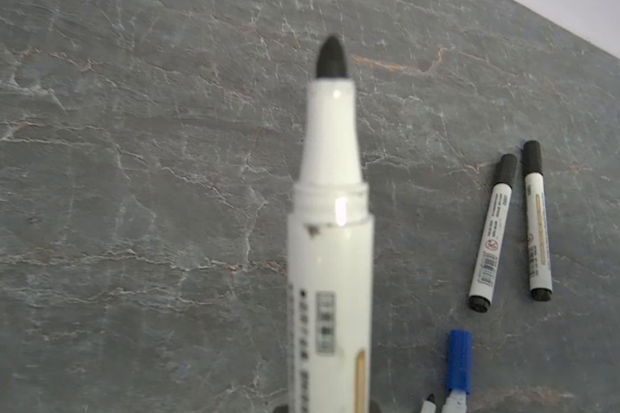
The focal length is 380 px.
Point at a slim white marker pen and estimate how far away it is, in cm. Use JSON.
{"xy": [330, 220], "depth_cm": 5.4}
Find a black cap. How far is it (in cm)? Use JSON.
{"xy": [533, 154], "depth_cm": 33.5}
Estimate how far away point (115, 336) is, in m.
0.18
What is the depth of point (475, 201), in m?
0.30
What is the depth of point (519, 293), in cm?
28.4
